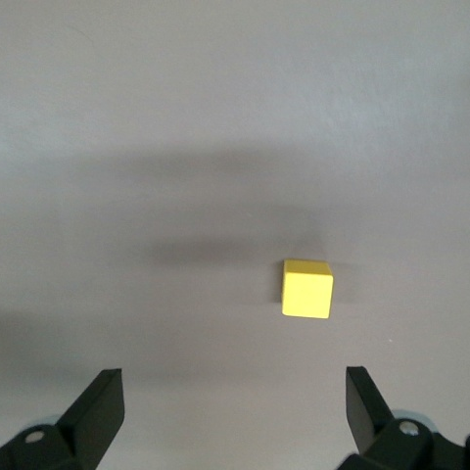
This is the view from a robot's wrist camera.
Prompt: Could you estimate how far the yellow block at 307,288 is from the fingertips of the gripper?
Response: 9.7 inches

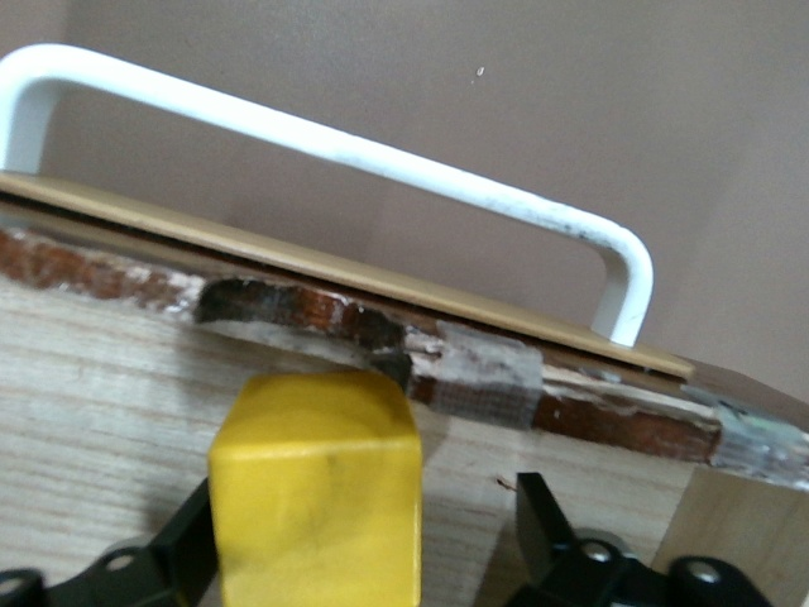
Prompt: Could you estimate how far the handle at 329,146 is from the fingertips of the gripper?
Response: 4.3 inches

